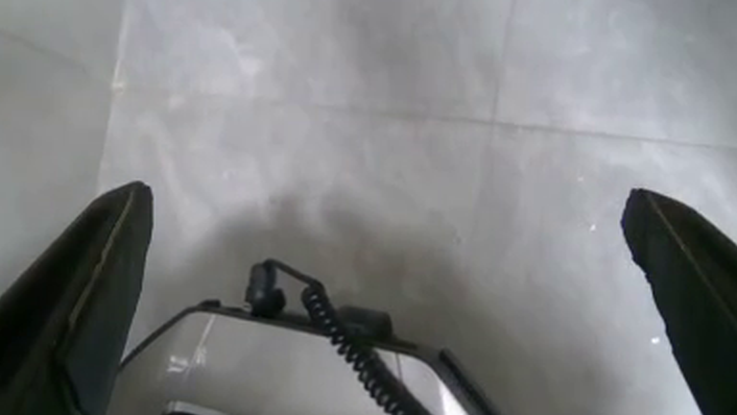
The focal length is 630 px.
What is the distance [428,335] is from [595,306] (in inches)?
7.51

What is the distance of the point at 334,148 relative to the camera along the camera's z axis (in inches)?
32.02

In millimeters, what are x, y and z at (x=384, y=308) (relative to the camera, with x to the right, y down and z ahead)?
(19, 124, 768)

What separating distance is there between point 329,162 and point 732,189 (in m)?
0.458

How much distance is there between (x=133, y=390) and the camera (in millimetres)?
564

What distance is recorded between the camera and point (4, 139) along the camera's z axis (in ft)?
2.512

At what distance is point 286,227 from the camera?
2.696ft

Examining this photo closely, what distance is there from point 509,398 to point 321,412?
0.285m

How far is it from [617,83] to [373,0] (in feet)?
1.047

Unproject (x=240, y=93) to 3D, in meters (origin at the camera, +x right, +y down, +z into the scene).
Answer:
(-0.177, -0.158, 0.866)

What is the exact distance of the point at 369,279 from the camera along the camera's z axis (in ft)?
2.556

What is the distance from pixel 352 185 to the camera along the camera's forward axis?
800 millimetres

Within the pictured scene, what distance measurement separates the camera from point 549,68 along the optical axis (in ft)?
2.431

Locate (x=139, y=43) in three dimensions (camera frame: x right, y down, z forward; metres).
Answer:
(-0.341, -0.244, 0.924)

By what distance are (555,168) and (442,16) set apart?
23.6 centimetres

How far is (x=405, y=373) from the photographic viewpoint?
1.697 ft

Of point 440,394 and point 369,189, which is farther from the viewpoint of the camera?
point 369,189

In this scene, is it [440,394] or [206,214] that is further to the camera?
[206,214]

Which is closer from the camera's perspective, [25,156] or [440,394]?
[440,394]

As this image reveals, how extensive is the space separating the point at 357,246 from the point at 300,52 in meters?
0.275

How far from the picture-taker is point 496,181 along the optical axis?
0.745 metres
